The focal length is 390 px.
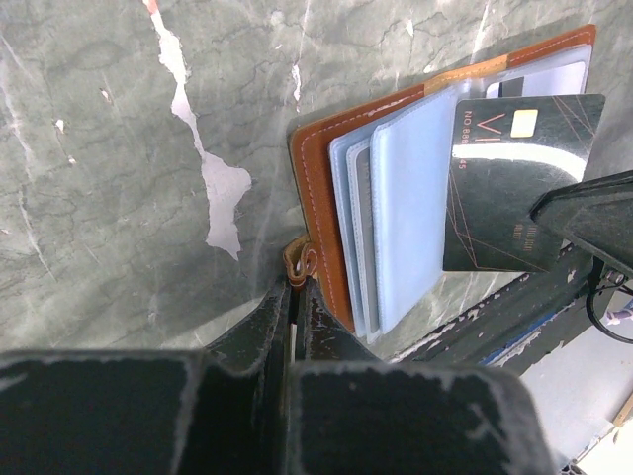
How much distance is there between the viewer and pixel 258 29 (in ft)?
0.366

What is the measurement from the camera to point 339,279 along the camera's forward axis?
0.532ft

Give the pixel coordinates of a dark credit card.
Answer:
[516,183]

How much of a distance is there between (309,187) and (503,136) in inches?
3.40

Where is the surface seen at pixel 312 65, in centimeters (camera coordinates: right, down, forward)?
(-0.1, -5.6, 12.4)

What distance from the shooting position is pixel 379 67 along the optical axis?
0.449ft

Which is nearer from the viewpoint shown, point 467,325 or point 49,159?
point 49,159

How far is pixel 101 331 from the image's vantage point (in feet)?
0.410

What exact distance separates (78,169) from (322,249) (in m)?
0.085

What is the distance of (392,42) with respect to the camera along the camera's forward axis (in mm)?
135

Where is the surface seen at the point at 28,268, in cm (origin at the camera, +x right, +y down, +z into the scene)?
(-8.0, 0.8, 10.7)

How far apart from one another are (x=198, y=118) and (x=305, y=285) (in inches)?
2.49

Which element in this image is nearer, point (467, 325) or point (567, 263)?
point (467, 325)

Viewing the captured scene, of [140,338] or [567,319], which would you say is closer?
[140,338]

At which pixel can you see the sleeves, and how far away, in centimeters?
(410, 198), 15.0 centimeters

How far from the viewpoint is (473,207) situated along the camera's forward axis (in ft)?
0.575

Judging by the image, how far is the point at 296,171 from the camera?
5.21 inches

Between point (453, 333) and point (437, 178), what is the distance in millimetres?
122

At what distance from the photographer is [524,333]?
29.2 cm
